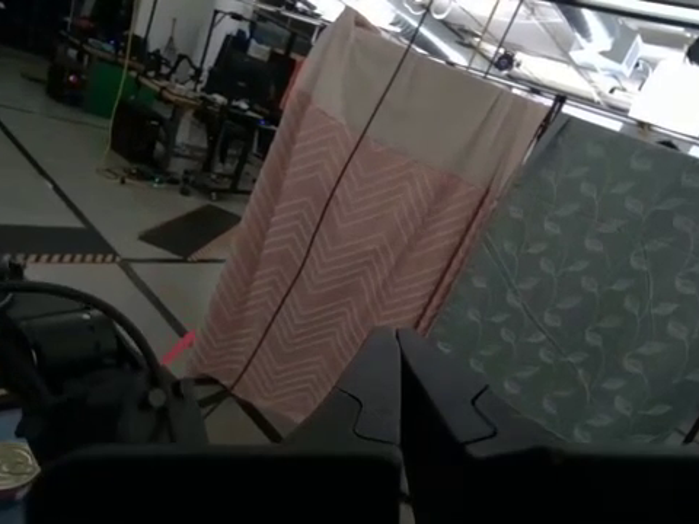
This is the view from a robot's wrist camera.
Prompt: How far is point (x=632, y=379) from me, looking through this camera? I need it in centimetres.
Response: Looks like 155.9 cm.

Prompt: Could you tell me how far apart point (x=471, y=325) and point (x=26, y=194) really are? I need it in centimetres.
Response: Looks like 321.3 cm.

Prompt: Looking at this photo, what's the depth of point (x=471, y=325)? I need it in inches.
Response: About 72.7 in.

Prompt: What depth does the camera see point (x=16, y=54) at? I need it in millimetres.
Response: That's 5638 mm.

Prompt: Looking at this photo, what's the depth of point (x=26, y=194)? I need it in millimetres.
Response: Looks like 3319 mm.

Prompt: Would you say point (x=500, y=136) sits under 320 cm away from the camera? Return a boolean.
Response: True

